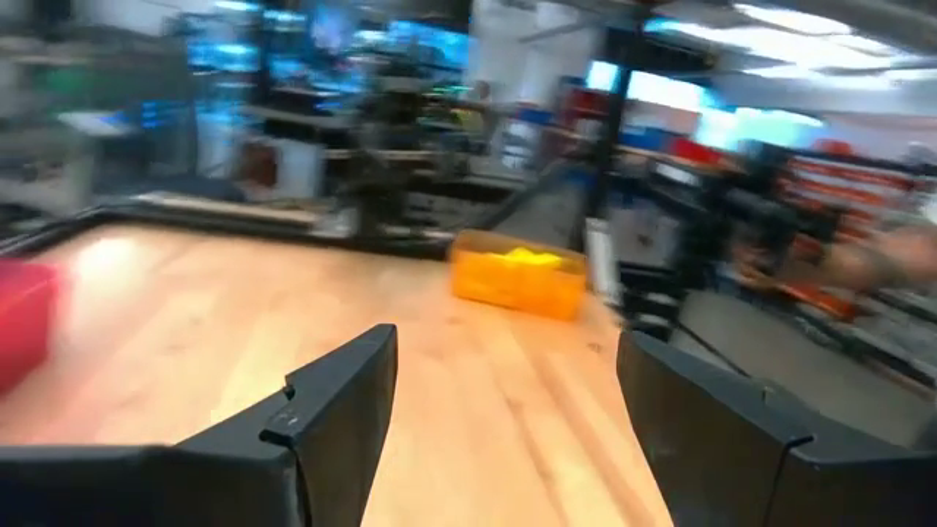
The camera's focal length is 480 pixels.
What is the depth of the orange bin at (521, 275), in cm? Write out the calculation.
Actual size ≈ 18.1 cm
Opposite edges: (451, 259), (585, 288)
Size in pixels = √((585 − 451)² + (288 − 259)²) = 137 px
Distance = focal length × actual size / size in pixels = 480 × 18.1 / 137 = 63.4 cm
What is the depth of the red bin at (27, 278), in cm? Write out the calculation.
Actual size ≈ 8.3 cm
Opposite edges: (30, 262), (30, 372)
Size in pixels = 372 − 262 = 110 px
Distance = focal length × actual size / size in pixels = 480 × 8.3 / 110 = 36.2 cm
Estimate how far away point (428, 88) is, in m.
0.571
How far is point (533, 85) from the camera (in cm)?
391.5
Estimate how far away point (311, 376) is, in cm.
7.9
